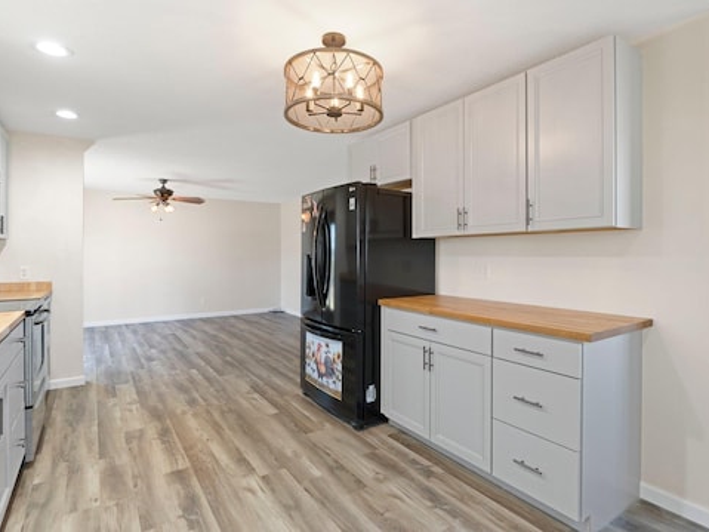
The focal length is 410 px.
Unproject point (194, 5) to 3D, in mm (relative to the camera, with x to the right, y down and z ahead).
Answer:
(-714, -1168, 1865)

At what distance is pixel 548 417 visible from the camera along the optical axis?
6.31ft

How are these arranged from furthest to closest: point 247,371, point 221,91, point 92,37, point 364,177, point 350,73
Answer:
point 247,371 → point 364,177 → point 221,91 → point 92,37 → point 350,73

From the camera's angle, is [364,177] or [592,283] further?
[364,177]

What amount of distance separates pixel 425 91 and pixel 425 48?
0.55 m

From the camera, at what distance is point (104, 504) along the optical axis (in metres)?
2.14

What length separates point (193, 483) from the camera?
7.66 feet

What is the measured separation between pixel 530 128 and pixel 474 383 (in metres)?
1.48

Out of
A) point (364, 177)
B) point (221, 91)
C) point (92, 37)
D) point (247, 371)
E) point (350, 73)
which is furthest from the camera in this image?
point (247, 371)

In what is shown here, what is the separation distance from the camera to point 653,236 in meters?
2.09

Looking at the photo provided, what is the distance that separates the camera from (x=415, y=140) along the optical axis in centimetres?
317

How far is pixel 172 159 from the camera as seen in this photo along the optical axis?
4.80 m

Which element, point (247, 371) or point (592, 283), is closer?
point (592, 283)

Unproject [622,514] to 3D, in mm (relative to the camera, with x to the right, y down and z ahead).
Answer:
(1321, 1224, 1993)

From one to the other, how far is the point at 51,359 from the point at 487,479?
394 centimetres

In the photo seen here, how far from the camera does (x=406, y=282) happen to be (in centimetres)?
322

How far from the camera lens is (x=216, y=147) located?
427 cm

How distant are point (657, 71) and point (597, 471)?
1999 mm

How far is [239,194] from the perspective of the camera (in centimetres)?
760

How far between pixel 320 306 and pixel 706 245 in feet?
8.06

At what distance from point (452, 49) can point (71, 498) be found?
312cm

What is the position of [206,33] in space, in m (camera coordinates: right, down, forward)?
(-0.74, -1.17, 2.10)

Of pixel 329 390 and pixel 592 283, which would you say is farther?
pixel 329 390
